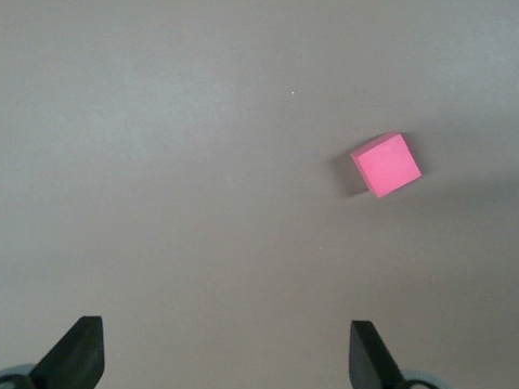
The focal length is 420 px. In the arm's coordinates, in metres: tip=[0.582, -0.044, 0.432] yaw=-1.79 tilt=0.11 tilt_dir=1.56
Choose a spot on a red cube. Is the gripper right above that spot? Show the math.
Red cube: pixel (386, 165)
Spot straight below the gripper: (279, 193)
Gap right in the image ≈ 0.135 m
Gap up in the image ≈ 0.043 m
Image right, in the arm's axes = (cos(yaw), sin(yaw)) = (cos(-1.79), sin(-1.79)) = (-0.217, -0.976)
Image up, in the arm's axes = (-sin(yaw), cos(yaw)) = (0.976, -0.217)
Move = gap right · image right + gap up · image up = 0.135 · (-0.217, -0.976) + 0.043 · (0.976, -0.217) = (0.013, -0.141) m
Goal = tip + move = (0.582, -0.044) + (0.013, -0.141) = (0.595, -0.185) m
Length of the move = √(0.013² + (-0.141)²) = 0.142 m
Lined up (within 0.02 m)? 0.142 ≥ 0.02, so no
